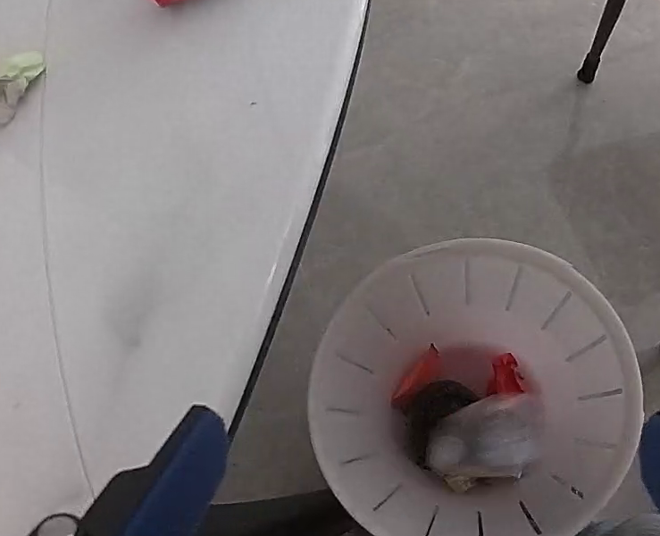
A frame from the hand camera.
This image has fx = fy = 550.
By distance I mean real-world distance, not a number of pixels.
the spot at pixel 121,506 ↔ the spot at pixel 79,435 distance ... 14.5 cm
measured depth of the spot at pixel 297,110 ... 22.2 cm
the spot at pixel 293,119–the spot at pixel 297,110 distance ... 0.5 cm
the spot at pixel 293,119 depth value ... 22.1 cm
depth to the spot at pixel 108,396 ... 20.5 cm
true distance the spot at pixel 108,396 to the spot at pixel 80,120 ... 13.9 cm
